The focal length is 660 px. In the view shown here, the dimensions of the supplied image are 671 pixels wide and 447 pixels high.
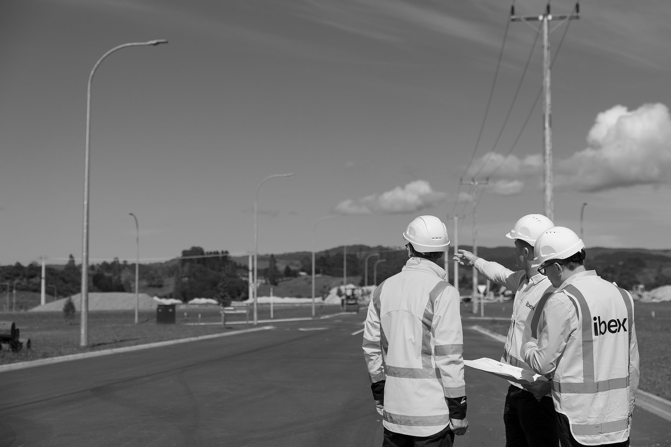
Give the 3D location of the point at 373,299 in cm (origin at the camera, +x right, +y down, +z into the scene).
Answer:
(25, 49, 420)

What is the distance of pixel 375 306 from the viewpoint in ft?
13.7

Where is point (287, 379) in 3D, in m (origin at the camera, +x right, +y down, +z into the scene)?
(-0.93, 3.01, 12.66)

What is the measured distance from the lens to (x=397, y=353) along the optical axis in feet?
12.9

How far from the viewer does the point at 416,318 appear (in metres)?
3.90

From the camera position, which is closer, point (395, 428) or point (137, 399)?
point (395, 428)

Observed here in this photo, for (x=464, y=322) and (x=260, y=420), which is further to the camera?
(x=464, y=322)

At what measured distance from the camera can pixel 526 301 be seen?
4.71 metres

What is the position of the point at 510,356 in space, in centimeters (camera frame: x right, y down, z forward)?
(125, 95, 470)

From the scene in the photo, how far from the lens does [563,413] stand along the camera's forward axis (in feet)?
12.0

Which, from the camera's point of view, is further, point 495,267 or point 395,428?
point 495,267

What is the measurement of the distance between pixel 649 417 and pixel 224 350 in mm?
13316

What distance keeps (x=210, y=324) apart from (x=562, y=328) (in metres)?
40.0

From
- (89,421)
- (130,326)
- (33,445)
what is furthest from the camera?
(130,326)

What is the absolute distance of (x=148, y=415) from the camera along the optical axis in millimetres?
8867

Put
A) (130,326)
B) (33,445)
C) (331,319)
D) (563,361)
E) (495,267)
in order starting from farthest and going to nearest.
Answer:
(331,319), (130,326), (33,445), (495,267), (563,361)

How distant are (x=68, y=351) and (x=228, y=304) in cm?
2833

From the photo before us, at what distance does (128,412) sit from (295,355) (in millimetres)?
8959

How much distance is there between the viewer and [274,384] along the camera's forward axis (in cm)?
1199

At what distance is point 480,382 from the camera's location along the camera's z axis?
12469 mm

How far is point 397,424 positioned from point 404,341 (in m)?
0.50

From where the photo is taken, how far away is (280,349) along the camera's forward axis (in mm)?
19875

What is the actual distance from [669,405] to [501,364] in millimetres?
6671
